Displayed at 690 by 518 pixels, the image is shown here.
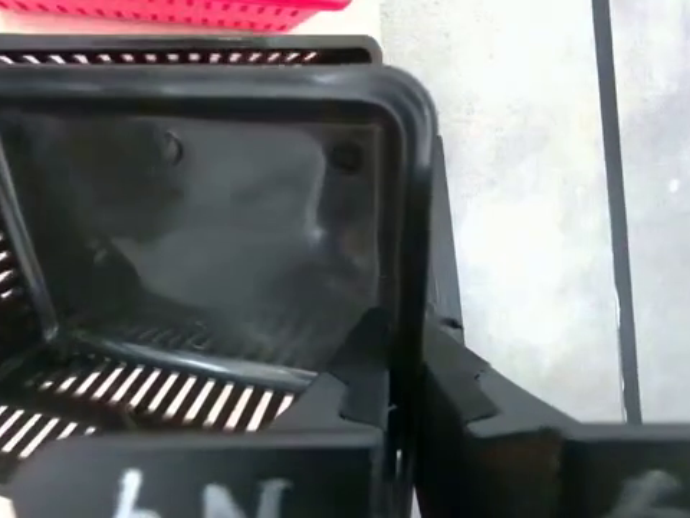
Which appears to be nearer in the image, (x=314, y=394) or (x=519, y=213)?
(x=314, y=394)

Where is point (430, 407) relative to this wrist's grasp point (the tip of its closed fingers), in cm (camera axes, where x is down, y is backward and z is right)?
(0.5, 3.5, 0.3)

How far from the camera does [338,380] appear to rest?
72 millimetres

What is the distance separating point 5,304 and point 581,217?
122.8cm

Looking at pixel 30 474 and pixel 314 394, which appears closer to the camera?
pixel 30 474

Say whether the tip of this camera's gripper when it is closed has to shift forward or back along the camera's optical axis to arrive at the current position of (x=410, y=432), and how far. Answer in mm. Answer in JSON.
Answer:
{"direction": "back", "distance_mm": 24}

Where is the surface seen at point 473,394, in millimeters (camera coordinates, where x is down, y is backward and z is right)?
(19, -67, 18)

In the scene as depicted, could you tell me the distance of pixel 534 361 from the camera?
3.802 feet

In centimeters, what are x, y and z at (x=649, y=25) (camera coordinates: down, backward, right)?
(-59.9, -119.3, 78.0)

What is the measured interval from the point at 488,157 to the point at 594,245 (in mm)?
379

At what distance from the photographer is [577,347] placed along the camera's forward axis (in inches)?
47.10

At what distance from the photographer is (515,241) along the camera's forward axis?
1.120 m

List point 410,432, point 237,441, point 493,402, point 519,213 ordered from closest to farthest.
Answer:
point 237,441, point 493,402, point 410,432, point 519,213

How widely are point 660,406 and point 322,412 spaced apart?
157.1 cm

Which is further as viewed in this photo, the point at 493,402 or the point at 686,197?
the point at 686,197

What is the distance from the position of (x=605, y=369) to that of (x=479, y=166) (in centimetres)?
64.9

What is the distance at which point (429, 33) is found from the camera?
1.023m

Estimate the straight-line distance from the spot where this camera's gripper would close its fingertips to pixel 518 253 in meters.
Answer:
1.092

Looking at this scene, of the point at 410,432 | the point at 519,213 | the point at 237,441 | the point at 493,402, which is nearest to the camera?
the point at 237,441

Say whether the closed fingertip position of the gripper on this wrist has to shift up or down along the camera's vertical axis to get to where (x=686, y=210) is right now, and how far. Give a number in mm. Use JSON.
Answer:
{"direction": "up", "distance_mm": 151}

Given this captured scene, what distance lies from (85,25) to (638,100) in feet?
4.287

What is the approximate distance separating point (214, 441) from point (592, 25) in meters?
1.400

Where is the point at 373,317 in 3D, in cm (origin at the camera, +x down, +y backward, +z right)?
(1.3, -10.1, 0.6)

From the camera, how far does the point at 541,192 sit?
3.708 ft

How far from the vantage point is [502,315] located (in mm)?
1123

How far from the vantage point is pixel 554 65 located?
3.672 feet

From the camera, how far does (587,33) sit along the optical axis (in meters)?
1.142
